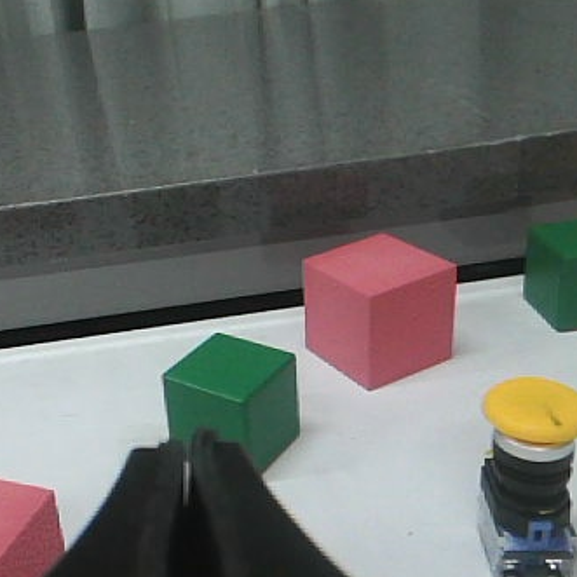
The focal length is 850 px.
**Question:** If the green cube at (x=230, y=386) started tipping sideways toward the red cube at (x=379, y=293), which side of the green cube at (x=230, y=386), left or right as the camera sees it, would need a brace?
**Answer:** right

**Question:** To push the green cube at (x=230, y=386) closer to the red cube at (x=379, y=293), which way in the camera image should the gripper shove it, left or right?
**Answer:** right

